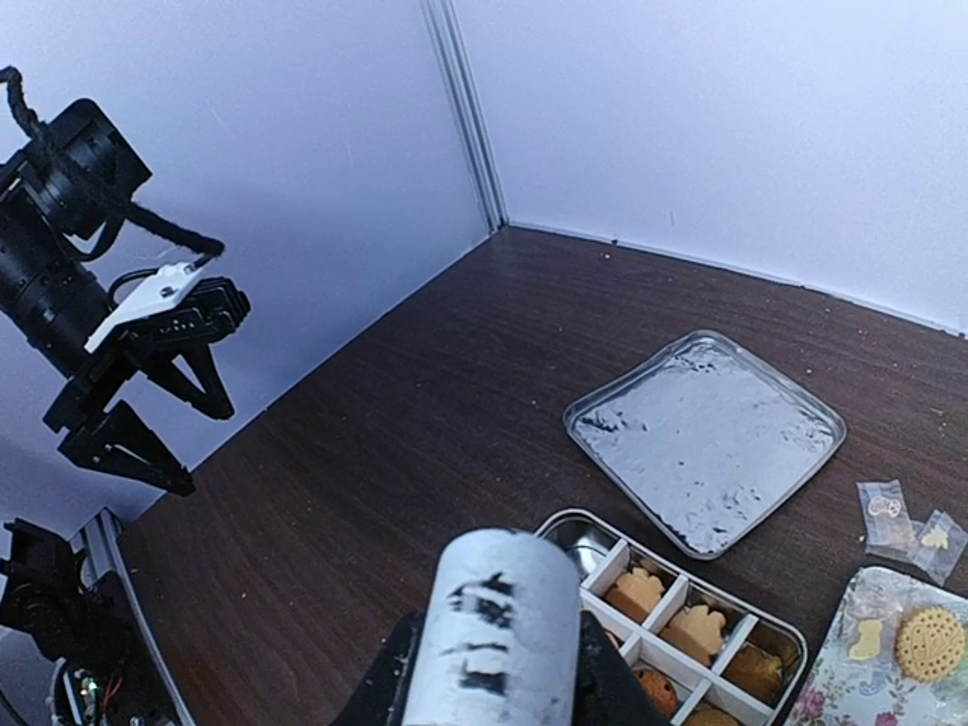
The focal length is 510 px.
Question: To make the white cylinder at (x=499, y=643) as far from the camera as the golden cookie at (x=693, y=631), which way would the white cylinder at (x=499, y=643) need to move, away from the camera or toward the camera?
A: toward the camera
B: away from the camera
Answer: B: away from the camera

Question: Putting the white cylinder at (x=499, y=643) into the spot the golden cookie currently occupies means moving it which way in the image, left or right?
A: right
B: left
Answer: A: right

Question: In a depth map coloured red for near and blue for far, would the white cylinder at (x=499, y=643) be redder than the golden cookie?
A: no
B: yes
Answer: B: yes

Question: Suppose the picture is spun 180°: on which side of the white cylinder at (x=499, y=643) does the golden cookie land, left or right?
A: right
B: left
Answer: B: left

